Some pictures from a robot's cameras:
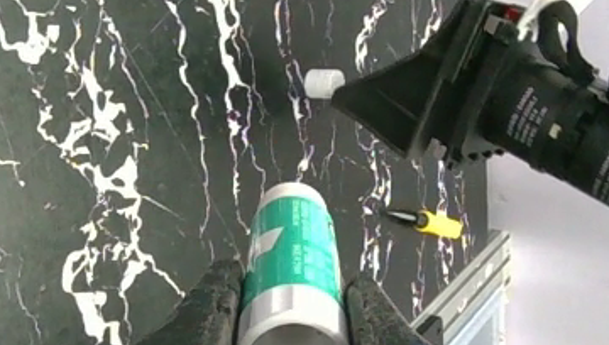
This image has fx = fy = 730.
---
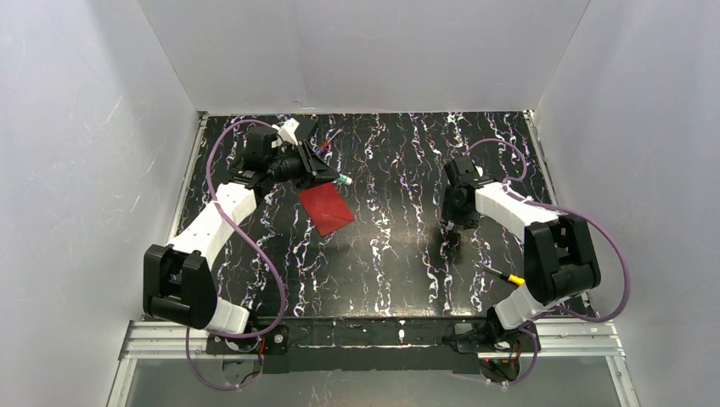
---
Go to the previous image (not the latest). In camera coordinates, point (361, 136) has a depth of fifty-seven centimetres.
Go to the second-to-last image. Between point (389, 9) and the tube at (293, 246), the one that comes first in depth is the tube at (293, 246).
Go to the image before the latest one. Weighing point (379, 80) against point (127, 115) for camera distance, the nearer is point (127, 115).
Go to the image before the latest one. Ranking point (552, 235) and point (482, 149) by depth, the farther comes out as point (552, 235).
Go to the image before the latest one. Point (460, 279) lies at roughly seventy-eight centimetres from the camera.
